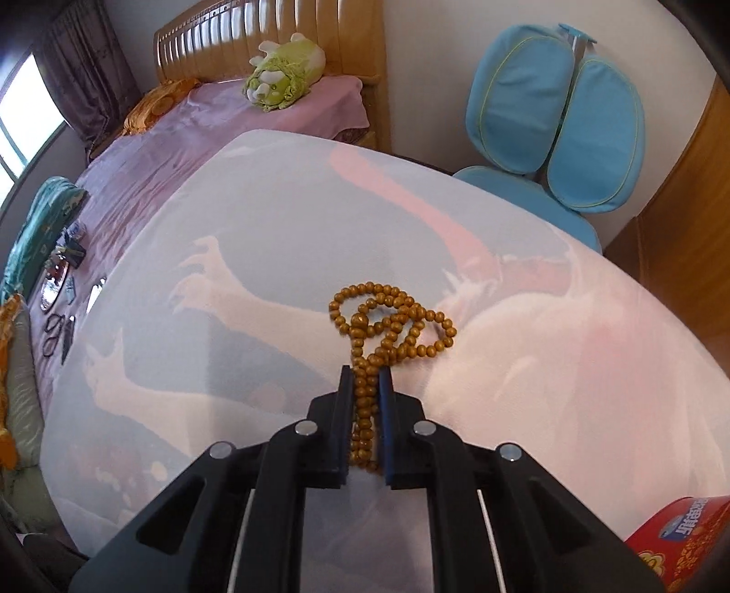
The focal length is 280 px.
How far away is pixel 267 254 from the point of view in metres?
0.165

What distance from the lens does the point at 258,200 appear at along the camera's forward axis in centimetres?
18.7

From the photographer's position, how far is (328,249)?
6.39 inches

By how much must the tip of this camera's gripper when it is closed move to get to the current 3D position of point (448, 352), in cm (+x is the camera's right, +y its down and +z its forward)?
(3.8, -1.2, 0.3)

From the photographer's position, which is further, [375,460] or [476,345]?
[476,345]

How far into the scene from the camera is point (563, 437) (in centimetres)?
10.7

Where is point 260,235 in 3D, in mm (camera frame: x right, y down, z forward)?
(-72, -45, 172)

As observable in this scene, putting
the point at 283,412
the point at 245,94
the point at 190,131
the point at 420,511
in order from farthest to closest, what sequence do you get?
the point at 190,131, the point at 245,94, the point at 283,412, the point at 420,511

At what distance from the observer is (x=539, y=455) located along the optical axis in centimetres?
10.5

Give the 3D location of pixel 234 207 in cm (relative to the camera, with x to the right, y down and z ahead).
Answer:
(-10.2, -7.3, 18.7)

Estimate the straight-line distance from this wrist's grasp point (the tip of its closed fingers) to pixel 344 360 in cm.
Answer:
1.6

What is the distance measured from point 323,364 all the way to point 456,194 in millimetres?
138

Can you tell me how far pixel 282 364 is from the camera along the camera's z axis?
13.6 centimetres

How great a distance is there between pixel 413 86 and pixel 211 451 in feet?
3.728

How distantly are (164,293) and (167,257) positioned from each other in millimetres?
33

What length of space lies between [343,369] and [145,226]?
239 mm

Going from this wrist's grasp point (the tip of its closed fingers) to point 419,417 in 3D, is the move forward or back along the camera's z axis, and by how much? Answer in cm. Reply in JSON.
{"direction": "back", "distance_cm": 4.1}

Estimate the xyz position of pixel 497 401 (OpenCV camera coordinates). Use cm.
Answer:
(6.3, 4.8, 12.0)

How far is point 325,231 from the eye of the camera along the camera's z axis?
16.8 cm

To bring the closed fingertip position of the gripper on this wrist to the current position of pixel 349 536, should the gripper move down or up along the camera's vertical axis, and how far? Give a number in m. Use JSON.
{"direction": "down", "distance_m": 0.073}

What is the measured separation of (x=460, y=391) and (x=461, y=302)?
0.153ft

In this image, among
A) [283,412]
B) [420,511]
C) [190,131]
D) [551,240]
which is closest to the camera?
[420,511]

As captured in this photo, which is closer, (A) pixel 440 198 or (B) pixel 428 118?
(A) pixel 440 198

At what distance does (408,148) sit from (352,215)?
111.8 cm

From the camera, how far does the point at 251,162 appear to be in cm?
21.0

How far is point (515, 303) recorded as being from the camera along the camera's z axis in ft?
0.457

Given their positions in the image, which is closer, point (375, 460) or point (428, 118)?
point (375, 460)
